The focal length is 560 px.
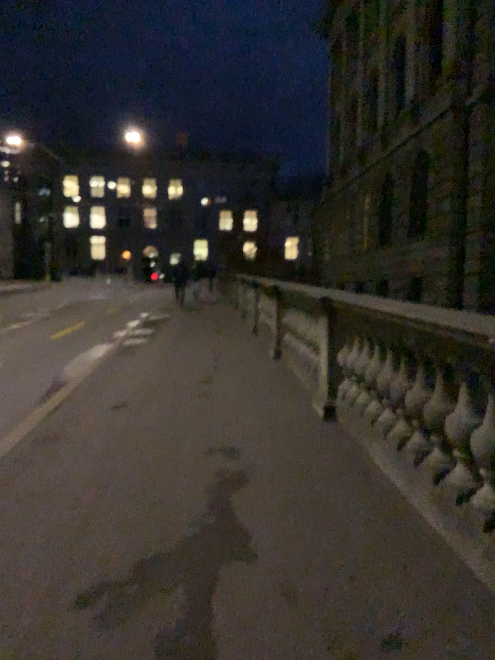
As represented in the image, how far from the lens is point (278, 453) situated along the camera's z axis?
384 centimetres

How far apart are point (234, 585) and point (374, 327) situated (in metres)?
2.15

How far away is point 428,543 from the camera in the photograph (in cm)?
255

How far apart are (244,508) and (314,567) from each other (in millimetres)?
683

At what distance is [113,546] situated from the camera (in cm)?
263

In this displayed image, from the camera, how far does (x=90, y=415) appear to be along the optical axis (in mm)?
4922

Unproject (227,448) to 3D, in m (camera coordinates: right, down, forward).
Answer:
(-0.14, 0.90, 3.97)

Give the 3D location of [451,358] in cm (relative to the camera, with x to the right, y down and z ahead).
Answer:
(103, 18, 280)

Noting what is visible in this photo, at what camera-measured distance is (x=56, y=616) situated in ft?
6.97

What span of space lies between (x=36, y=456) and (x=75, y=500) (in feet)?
3.01

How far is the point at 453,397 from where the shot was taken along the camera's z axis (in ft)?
8.93

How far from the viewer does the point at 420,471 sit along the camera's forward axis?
3.05 metres

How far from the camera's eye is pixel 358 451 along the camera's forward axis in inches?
152

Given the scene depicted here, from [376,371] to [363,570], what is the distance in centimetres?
174

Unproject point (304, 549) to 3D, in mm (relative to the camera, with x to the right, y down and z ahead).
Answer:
(266, 1041, 2564)

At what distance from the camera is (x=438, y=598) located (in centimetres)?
214

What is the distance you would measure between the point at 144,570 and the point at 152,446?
1.68 m
